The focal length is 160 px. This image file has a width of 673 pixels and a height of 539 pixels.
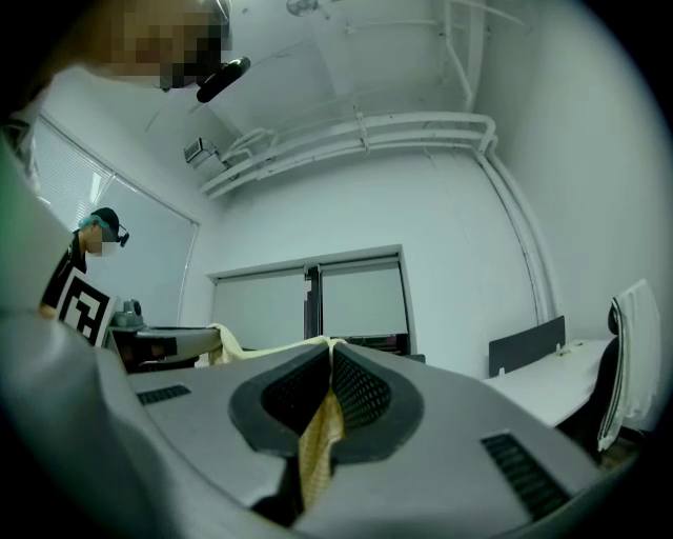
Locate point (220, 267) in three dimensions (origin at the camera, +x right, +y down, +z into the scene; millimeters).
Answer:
(-1342, 8, 1621)

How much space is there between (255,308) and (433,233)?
173.9 centimetres

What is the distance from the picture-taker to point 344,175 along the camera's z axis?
1.527m

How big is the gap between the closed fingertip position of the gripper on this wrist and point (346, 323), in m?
1.219

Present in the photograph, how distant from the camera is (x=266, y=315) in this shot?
4.640ft

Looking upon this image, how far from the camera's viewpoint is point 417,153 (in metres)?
1.378

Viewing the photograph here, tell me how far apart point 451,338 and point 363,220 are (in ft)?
3.594

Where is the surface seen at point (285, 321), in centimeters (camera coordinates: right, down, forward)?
(-44.6, 48.4, 134.4)

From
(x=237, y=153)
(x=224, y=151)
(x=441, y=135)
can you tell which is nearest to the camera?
(x=441, y=135)

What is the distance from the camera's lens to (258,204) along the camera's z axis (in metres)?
1.766

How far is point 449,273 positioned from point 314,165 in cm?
178.5

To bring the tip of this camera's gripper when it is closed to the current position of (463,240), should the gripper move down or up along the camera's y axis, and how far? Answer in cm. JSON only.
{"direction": "up", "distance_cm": 25.6}

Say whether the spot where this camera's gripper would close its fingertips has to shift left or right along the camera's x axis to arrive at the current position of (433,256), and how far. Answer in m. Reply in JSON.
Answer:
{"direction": "right", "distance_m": 0.717}

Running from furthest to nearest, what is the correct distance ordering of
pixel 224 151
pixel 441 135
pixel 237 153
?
pixel 224 151 > pixel 237 153 > pixel 441 135

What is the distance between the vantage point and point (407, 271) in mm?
1068

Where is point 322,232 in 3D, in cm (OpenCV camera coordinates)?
(-11.7, -30.6, 136.9)

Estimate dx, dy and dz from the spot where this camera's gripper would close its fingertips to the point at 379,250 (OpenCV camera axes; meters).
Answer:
(0.350, -0.189, 1.124)

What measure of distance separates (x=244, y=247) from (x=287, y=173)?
1076 millimetres

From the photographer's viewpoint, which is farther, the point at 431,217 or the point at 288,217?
the point at 288,217

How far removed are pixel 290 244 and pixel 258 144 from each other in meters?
1.314

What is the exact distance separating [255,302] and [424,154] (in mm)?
2347

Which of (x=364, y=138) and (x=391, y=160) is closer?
(x=364, y=138)

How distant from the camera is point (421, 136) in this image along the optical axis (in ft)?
3.702

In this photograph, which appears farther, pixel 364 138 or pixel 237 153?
pixel 237 153

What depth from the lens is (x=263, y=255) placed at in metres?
1.478

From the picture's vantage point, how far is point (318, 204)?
58.60 inches

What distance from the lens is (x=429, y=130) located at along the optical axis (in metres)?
1.071
